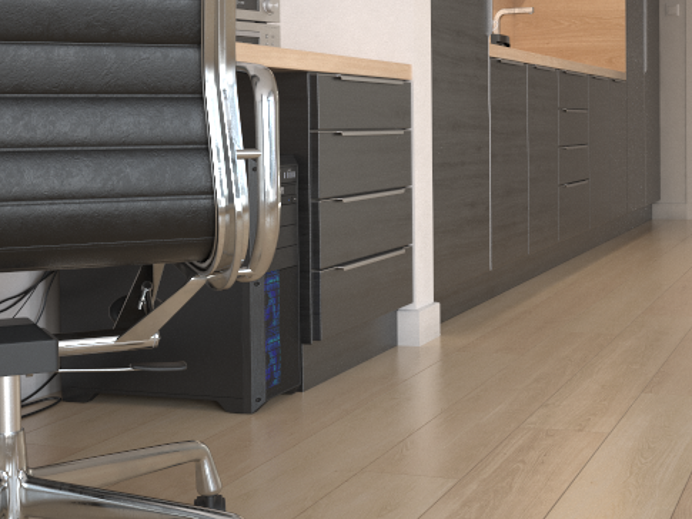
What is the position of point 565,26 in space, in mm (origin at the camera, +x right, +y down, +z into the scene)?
(1147, -1218, 6487)

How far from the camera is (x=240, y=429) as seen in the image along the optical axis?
2510 millimetres

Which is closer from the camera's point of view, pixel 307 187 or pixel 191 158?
pixel 191 158

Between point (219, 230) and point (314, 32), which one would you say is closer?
point (219, 230)

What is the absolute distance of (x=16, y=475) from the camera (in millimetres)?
1578

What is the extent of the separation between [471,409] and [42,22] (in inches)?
58.0

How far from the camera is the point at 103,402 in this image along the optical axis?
2786 mm

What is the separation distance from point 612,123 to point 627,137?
42 cm

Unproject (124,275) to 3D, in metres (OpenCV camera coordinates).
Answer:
(-0.46, 0.03, 2.71)

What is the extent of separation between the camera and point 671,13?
293 inches

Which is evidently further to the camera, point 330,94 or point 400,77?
point 400,77

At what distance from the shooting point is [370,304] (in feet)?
10.1

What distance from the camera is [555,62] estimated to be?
490 centimetres

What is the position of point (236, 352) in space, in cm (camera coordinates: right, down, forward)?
(-22, 19, 263)

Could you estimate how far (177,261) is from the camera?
1557mm

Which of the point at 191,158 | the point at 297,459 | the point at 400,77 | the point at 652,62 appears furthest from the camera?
the point at 652,62

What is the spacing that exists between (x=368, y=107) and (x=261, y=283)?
0.64 meters

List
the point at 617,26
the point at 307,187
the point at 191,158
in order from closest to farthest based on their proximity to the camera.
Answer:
the point at 191,158 → the point at 307,187 → the point at 617,26

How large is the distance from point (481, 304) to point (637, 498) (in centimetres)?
216

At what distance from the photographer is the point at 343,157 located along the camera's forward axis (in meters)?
2.90

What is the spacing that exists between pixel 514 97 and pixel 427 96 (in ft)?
3.12

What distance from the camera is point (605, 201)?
5.92 m

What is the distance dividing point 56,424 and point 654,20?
5527mm
